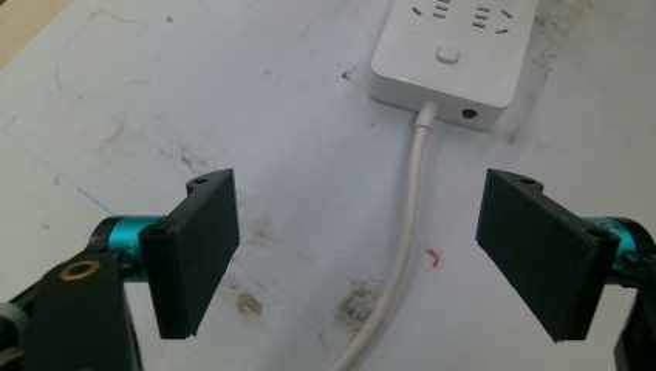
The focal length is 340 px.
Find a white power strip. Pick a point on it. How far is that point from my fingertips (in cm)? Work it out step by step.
Where the fingertips would meet: pixel (356, 207), depth ~ 11.4 cm
White power strip: pixel (452, 44), depth ~ 20.6 cm
Ahead = object depth - fingertip depth = 20.6 - 11.4 = 9.2 cm
Right of the fingertips ~ 6.7 cm
Down from the fingertips ~ -9.5 cm
Total distance = sqrt(ahead**2 + right**2 + down**2) = sqrt(9.2**2 + 6.7**2 + (-9.5)**2) = 14.8 cm
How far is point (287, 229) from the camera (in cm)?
21.1
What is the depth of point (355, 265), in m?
0.201
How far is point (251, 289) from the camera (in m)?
0.202
